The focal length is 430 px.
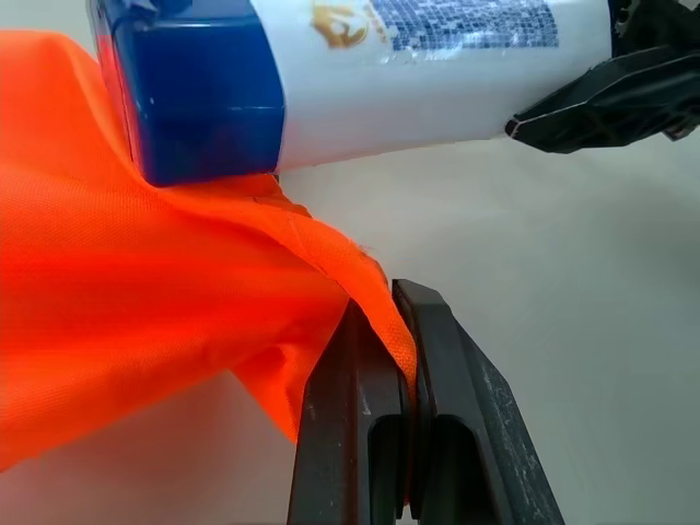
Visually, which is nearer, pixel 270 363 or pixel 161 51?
pixel 161 51

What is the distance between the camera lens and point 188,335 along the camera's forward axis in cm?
8.8

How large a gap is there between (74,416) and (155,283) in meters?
0.030

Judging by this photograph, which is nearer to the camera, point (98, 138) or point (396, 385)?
point (396, 385)

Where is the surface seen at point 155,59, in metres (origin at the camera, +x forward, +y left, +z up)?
(0.070, 0.032, 0.034)

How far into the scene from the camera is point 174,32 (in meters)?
0.070

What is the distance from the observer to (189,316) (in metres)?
0.089

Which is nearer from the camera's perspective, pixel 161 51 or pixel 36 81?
pixel 161 51

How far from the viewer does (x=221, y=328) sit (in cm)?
9.0

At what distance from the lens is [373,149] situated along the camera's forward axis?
0.099 metres

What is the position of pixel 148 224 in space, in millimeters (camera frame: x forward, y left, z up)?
(84, 39, 8)

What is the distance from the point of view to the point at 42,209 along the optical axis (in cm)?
8.1

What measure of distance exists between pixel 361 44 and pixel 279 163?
0.029 metres

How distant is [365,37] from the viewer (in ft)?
0.279

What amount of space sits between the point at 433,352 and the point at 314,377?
19mm

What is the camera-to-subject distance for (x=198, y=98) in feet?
0.241

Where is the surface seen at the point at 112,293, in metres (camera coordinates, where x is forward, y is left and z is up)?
(0.084, 0.047, -0.006)

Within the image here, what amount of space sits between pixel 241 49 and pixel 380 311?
0.167 ft

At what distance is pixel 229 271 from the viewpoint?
0.090m

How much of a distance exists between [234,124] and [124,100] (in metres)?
0.019
